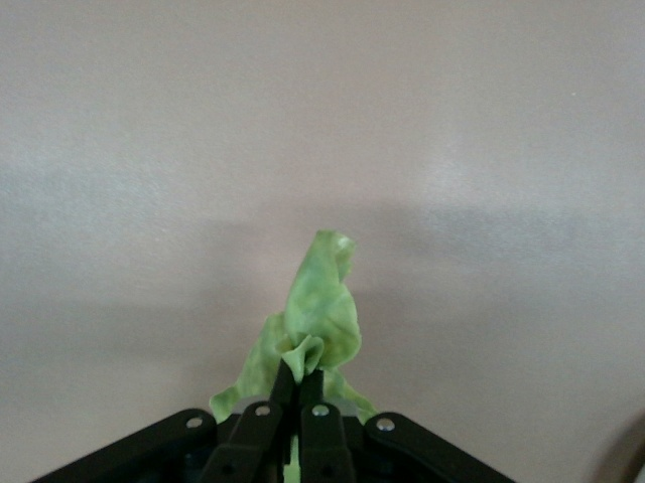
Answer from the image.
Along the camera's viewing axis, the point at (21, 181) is 21.9 cm out.
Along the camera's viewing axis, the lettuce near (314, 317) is 14.7 cm out.
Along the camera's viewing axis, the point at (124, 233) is 22.7 cm out.
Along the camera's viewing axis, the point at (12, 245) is 22.1 cm out.
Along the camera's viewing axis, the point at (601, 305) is 26.6 cm out.
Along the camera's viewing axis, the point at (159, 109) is 22.3 cm out.
